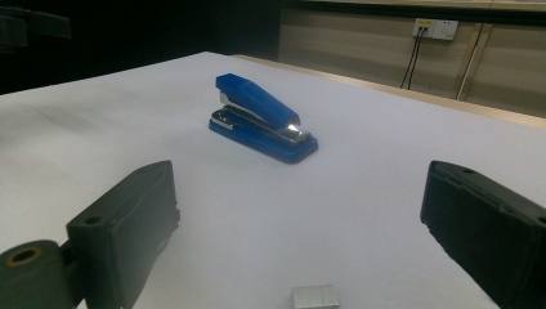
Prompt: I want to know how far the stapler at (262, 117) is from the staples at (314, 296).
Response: roughly 18.1 centimeters

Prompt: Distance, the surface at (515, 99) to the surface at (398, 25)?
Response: Looks like 60.2 centimeters.

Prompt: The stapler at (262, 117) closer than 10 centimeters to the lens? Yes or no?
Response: No.

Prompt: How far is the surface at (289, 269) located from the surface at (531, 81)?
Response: Roughly 147.6 centimeters in a straight line.

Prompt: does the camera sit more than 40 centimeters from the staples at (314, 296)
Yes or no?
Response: No.

